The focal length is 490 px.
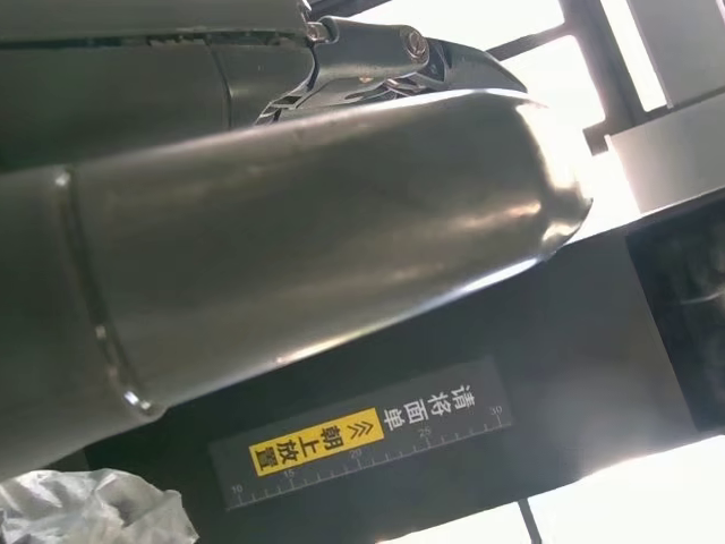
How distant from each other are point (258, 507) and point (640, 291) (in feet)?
0.959

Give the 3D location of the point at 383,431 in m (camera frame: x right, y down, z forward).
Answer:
(0.014, 0.106, 0.325)

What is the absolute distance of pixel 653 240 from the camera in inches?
11.70

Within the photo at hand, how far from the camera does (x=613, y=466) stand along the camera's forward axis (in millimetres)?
297

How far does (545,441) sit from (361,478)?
12.3cm

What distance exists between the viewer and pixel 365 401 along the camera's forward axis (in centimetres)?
32.8

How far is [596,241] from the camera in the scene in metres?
0.304

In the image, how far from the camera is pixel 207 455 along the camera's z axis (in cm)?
34.8

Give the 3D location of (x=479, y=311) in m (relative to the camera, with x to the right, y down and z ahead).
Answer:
(0.077, 0.026, 0.316)

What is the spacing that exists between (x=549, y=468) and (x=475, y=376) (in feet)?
0.244

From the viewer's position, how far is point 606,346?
300 mm

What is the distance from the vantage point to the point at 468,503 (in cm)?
31.3

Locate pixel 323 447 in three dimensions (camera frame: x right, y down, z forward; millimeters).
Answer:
(-26, 119, 333)

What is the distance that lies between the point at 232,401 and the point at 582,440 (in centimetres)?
23.6

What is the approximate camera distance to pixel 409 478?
1.053ft

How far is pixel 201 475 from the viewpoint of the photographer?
0.348 m

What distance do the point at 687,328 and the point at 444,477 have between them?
0.592ft

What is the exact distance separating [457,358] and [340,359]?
78mm
